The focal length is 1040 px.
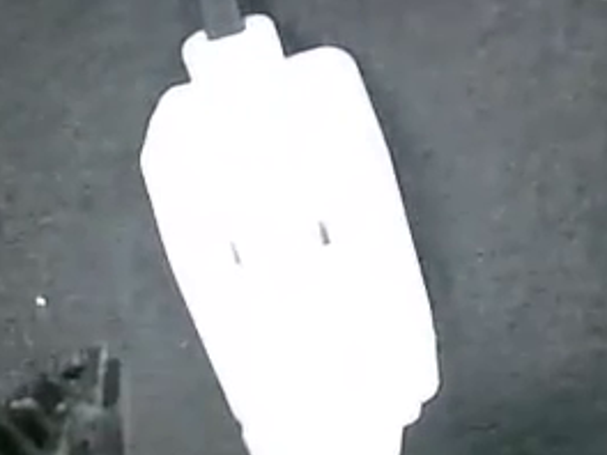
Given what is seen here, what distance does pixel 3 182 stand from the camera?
0.15 m

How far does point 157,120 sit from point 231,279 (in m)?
0.02

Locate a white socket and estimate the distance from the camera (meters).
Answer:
[290, 249], 0.138 meters

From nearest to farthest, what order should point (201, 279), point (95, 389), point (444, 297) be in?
point (95, 389) < point (201, 279) < point (444, 297)

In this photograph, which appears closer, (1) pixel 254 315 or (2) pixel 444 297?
(1) pixel 254 315

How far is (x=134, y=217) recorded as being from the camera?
155mm

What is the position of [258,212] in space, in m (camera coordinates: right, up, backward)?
(-0.006, 0.002, -0.137)

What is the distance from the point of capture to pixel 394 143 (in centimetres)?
14.8

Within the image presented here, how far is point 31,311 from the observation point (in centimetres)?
16.4

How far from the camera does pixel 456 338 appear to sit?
16.5 centimetres

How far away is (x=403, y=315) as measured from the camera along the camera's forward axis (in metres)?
0.15

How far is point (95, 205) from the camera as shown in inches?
6.08

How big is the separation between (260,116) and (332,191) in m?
0.01

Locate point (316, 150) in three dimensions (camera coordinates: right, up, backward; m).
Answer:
(0.002, 0.010, -0.139)

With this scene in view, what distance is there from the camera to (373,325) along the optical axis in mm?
143

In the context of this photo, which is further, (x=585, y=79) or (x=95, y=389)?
(x=585, y=79)

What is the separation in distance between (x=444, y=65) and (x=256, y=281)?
0.04m
